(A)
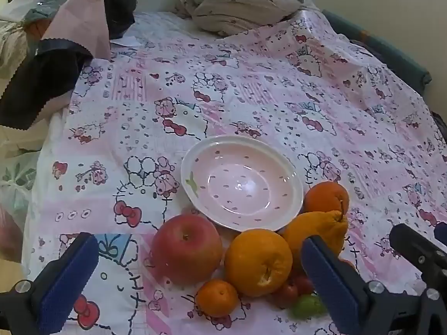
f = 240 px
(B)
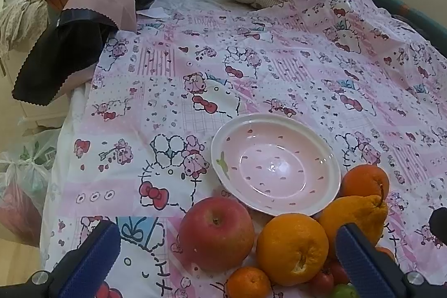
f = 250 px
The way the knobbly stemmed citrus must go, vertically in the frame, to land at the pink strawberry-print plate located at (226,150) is up.
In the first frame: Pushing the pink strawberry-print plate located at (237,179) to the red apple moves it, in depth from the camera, closer
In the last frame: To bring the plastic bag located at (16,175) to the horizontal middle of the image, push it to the right.
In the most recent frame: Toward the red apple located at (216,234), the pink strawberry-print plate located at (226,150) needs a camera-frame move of 0.009 meters left, 0.080 meters down and 0.145 meters back.
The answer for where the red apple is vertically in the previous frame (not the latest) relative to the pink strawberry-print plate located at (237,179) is down.
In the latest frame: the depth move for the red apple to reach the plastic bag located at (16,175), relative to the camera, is farther
